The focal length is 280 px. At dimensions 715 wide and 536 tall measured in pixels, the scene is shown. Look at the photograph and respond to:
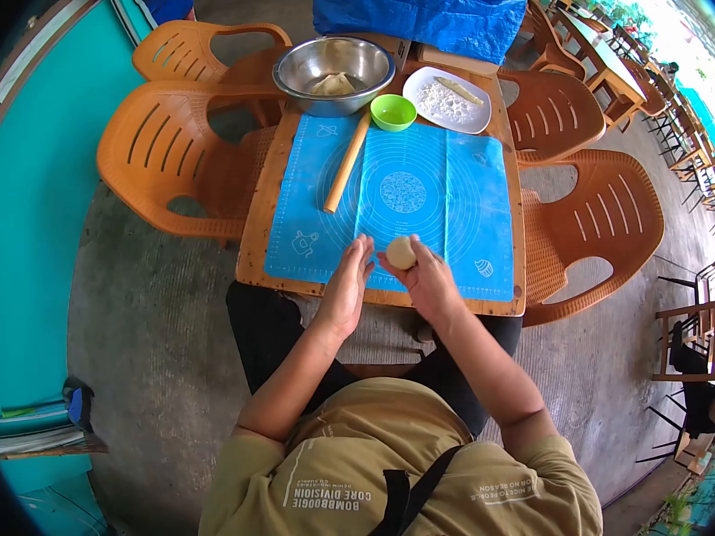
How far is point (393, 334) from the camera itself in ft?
3.49

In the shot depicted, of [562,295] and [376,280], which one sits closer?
[376,280]

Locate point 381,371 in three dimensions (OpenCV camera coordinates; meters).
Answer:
(0.054, 0.245, 0.620)

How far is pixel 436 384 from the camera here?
1.792 ft

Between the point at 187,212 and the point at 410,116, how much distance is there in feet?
3.66

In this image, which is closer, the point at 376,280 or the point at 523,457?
the point at 523,457

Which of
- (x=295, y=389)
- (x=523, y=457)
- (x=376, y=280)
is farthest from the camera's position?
(x=376, y=280)

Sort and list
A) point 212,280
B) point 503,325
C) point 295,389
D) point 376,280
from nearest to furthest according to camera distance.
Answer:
point 295,389 → point 376,280 → point 503,325 → point 212,280

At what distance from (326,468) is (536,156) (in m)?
0.96

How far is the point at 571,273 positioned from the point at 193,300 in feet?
6.08

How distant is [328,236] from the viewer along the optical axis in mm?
506

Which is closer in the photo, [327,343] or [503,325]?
[327,343]

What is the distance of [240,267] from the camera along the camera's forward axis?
1.608ft

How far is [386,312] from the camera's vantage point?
3.522 feet

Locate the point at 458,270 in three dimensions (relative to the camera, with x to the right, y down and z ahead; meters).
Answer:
(0.195, 0.006, 0.508)

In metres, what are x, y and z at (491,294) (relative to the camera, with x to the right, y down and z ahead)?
(0.265, 0.053, 0.499)

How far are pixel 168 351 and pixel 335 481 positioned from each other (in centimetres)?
117.8

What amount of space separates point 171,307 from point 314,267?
97.4cm

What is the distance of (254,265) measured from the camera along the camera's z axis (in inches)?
19.34

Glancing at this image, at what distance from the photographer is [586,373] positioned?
104.0 centimetres

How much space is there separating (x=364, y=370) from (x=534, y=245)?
0.76m

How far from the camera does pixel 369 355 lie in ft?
3.44

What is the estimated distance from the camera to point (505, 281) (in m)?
0.50
